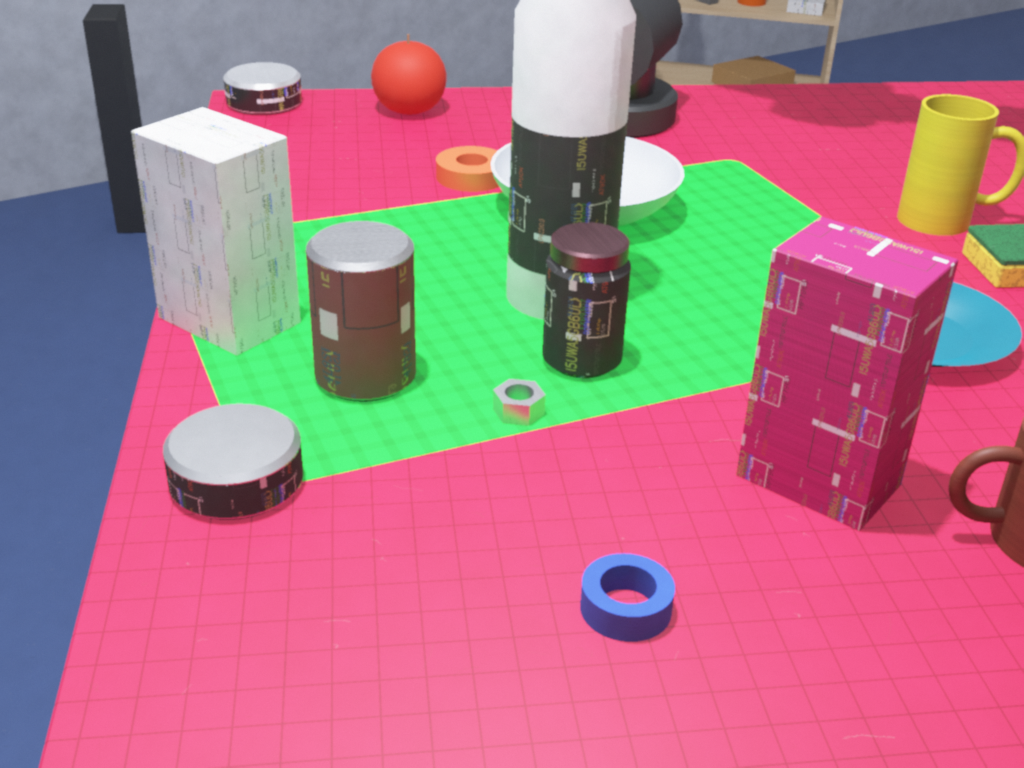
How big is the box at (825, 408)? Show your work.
Physical size ≈ 17.7 cm
Endpoints: (801, 504), (871, 232)
Size in pixels = sqrt((871 - 801)^2 + (504 - 232)^2) = 281 px
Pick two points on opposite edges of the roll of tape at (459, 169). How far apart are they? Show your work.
Physical size ≈ 5.4 cm
Endpoints: (436, 169), (491, 169)
Size in pixels = 491 - 436 = 55 px
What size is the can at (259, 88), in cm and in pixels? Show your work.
Physical size ≈ 8.2 cm
Endpoints: (224, 88), (300, 88)
Size in pixels = 300 - 224 = 76 px
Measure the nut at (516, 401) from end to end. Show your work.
Physical size ≈ 3.5 cm
Endpoints: (493, 400), (544, 403)
Size in pixels = sqrt((544 - 493)^2 + (403 - 400)^2) = 51 px
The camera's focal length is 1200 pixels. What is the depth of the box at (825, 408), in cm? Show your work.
Distance = focal length * physical size / size in pixels = 1200 * 17.7 / 281 = 75.6 cm
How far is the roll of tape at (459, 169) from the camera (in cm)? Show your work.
Distance = focal length * physical size / size in pixels = 1200 * 5.4 / 55 = 117.8 cm
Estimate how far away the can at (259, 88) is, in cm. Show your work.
Distance = focal length * physical size / size in pixels = 1200 * 8.2 / 76 = 129.5 cm
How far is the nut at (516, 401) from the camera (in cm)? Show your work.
Distance = focal length * physical size / size in pixels = 1200 * 3.5 / 51 = 82.4 cm
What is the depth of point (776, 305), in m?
0.718
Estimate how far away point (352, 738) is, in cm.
59.9
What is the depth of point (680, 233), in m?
1.104
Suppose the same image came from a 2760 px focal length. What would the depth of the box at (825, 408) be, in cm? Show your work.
Distance = focal length * physical size / size in pixels = 2760 * 17.7 / 281 = 173.9 cm
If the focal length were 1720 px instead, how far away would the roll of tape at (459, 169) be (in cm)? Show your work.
Distance = focal length * physical size / size in pixels = 1720 * 5.4 / 55 = 168.9 cm
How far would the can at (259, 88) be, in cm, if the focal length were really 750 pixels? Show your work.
Distance = focal length * physical size / size in pixels = 750 * 8.2 / 76 = 80.9 cm
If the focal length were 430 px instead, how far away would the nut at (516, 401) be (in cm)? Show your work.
Distance = focal length * physical size / size in pixels = 430 * 3.5 / 51 = 29.5 cm
